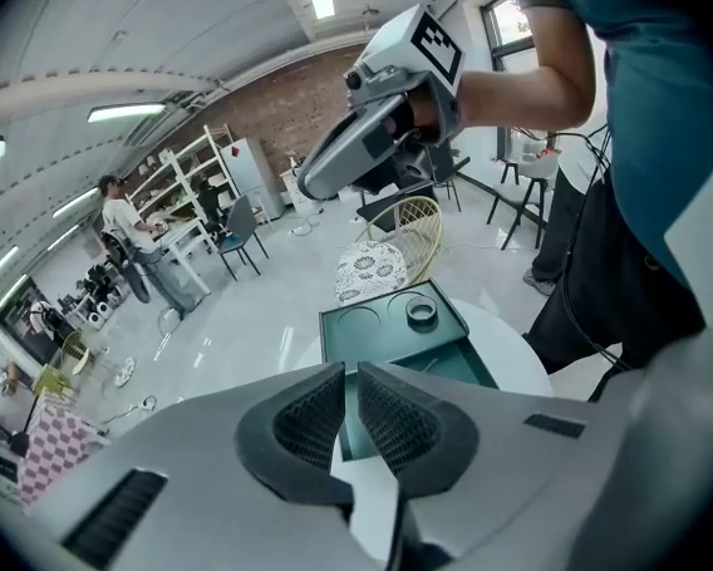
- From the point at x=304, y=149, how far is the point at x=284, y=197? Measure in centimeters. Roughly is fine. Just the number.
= 110
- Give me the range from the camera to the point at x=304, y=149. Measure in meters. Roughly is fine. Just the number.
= 3.03
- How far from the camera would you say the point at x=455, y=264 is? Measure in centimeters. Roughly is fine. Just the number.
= 150
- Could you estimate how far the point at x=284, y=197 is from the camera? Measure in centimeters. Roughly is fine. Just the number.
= 367
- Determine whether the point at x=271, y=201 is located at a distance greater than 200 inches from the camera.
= no
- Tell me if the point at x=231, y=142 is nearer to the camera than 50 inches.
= no
